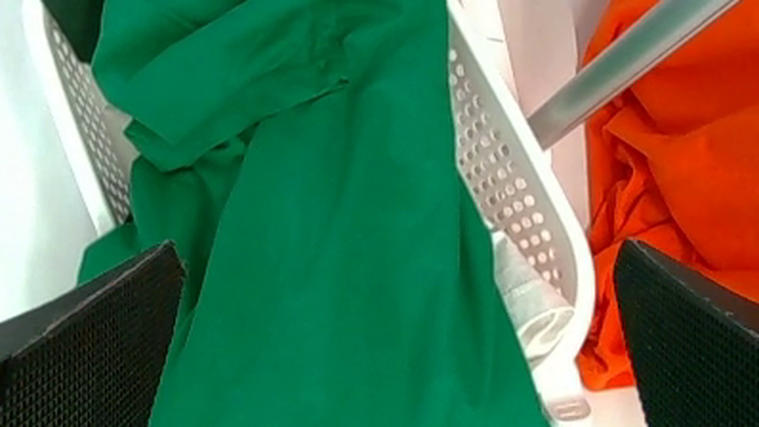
What direction should the gripper shift laterally to get farther from the white garment seen at x=538, y=311? Format: JSON
=> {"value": "left"}
In the image, does the gripper appear to the left of the white perforated basket seen at x=500, y=159? Format: JSON
=> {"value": true}
In the image, should the white garment seen at x=538, y=311 move up or down to reach the white perforated basket seen at x=500, y=159? Format: JSON
=> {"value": "up"}
